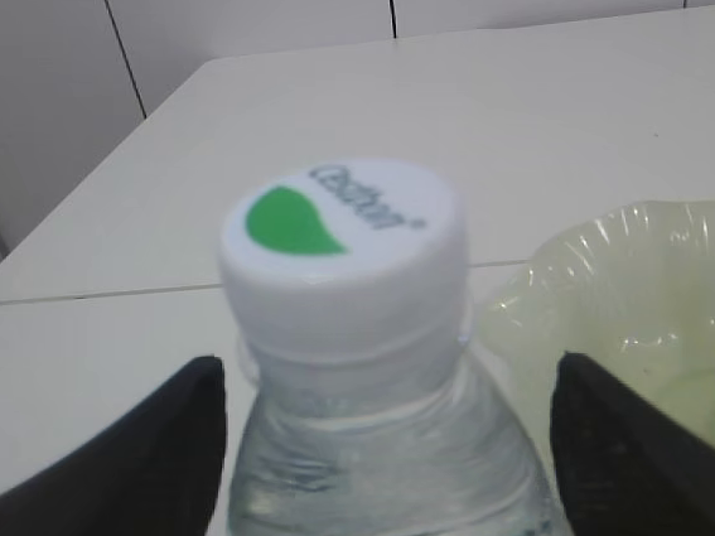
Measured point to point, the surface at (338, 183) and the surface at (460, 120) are 525mm apart.
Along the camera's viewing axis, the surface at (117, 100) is 961mm out.
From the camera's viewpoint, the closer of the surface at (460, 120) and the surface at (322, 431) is the surface at (322, 431).
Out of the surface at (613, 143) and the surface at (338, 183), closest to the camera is the surface at (338, 183).
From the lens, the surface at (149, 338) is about 361mm away.
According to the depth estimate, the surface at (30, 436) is 309mm from the camera.
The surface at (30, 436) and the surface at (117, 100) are 765mm apart.
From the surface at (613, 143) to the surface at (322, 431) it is 484mm.
